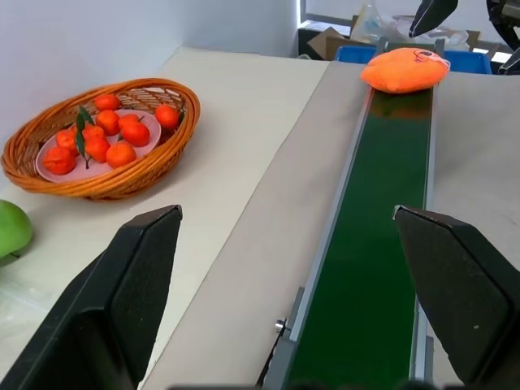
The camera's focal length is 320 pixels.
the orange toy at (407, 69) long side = 4 in
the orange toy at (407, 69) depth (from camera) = 17 in
